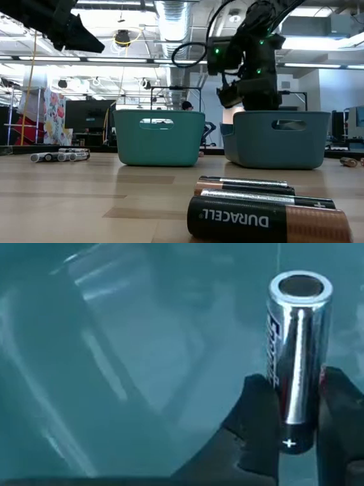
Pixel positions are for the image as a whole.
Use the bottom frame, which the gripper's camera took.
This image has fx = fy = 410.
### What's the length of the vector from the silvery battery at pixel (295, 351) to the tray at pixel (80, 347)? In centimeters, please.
8.6 centimeters.

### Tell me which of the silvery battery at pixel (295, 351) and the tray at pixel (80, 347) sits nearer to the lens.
The silvery battery.

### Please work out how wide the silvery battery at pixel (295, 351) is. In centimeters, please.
1.2 centimeters.

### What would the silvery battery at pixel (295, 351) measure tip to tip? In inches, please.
1.5 inches.

